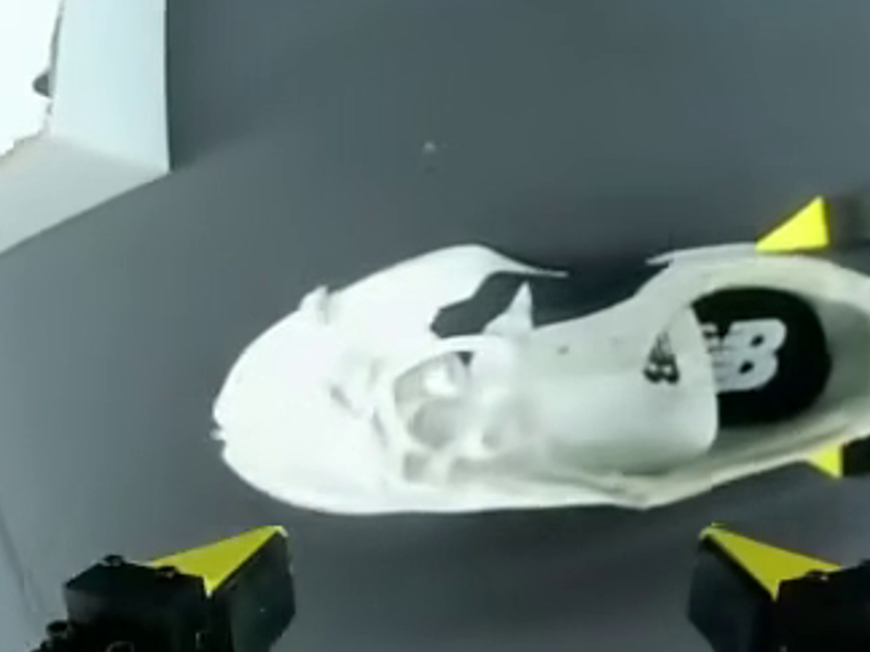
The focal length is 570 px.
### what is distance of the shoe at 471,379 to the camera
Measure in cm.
18.9 centimeters

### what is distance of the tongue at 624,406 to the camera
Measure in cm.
17.8 centimeters

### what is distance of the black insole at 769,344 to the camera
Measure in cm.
22.0 centimeters

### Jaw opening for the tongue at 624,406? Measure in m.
0.059 meters

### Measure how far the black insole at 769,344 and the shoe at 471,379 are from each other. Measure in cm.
12.7 centimeters

